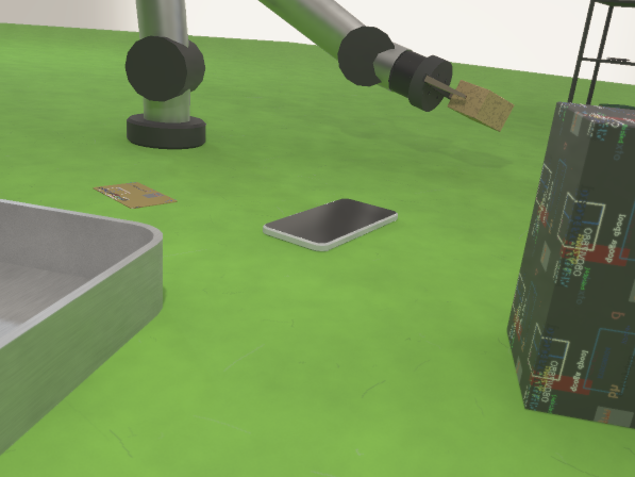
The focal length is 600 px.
Between the card near 134,195 and the box near 481,105, how far is it, in centimetres? Leave out the unit.
47.6
does the camera sit more than 36 cm from the phone near 330,224
Return a boolean.
true
At what distance from the camera does pixel 532,100 appear, in centimetres? Leave out the unit.
222.5
how far away is the card near 134,195 from the camera in this shot
Report lengths in centimetres. Leave out the unit.
63.8
Which is further into the scene, the box near 481,105 or pixel 569,339?
box near 481,105
So how far away from us is pixel 116,324 in this picture, in centimetres? Leave out the unit.
34.2
Which is farther from the spot the photo was taken from, pixel 134,246 or pixel 191,198?
pixel 191,198
Find the depth of pixel 9,272. Report lengths in centimetres. Leave out the unit.
42.9
